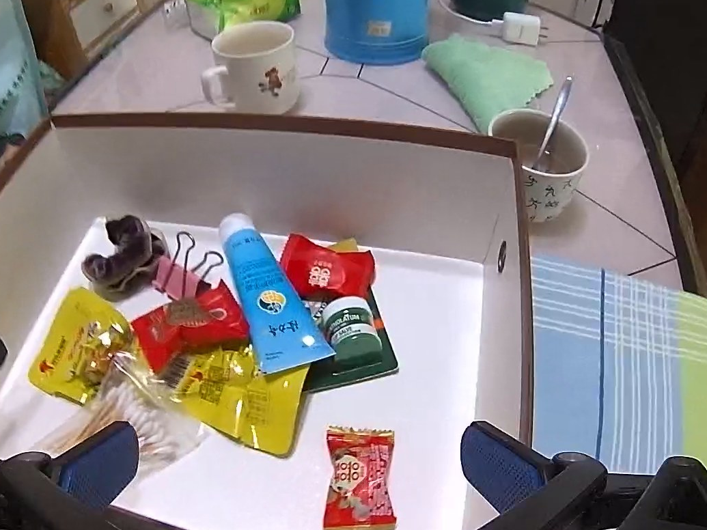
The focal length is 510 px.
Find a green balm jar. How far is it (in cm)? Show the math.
Location: (352, 326)
Edges: (340, 298), (360, 366)
Apparent span = sqrt((360 - 340)^2 + (366 - 298)^2) = 71 px
Physical span: about 4.5 cm
Distance = focal length * physical span / apparent span = 510 * 4.5 / 71 = 32.3 cm
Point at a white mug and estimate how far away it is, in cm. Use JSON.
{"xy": [256, 67], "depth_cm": 44.1}
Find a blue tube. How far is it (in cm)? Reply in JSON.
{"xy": [270, 302], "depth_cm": 33.0}
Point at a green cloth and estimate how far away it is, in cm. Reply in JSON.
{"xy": [488, 77], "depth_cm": 48.2}
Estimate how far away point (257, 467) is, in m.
0.298
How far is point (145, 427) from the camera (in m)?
0.295
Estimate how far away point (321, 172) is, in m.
0.333
